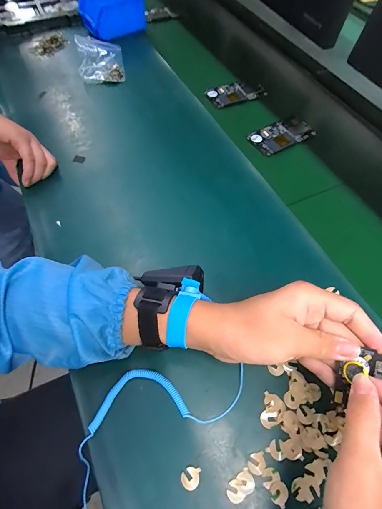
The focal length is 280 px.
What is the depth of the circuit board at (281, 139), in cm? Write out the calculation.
Edges: (254, 147), (307, 123)
Real span ≈ 10.8 cm
Span in pixels = √((307 - 254)² + (147 - 123)²) = 58 px
Distance from the camera = focal length × real span / span in pixels = 280 × 10.8 / 58 = 52.1 cm
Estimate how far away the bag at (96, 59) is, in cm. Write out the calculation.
Edges: (78, 68), (124, 68)
Real span ≈ 9.9 cm
Span in pixels = 124 - 78 = 46 px
Distance from the camera = focal length × real span / span in pixels = 280 × 9.9 / 46 = 60.3 cm
